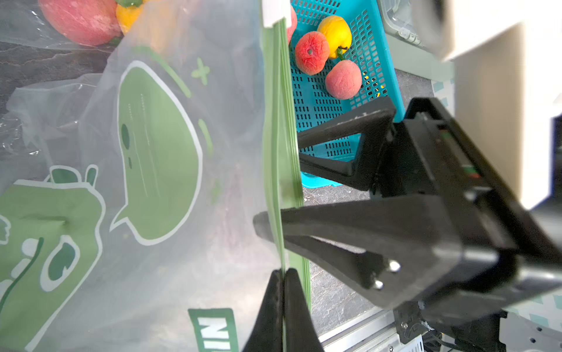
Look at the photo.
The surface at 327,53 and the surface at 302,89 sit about 7.4 cm from each other.
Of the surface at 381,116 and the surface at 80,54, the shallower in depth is the surface at 381,116.
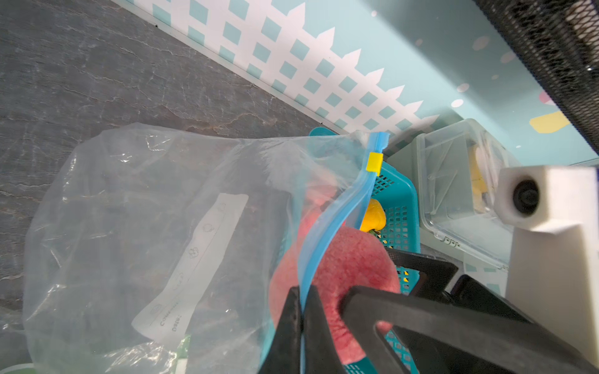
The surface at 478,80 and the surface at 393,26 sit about 20.6 cm from each other.
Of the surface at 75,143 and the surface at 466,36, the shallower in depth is the surface at 75,143.
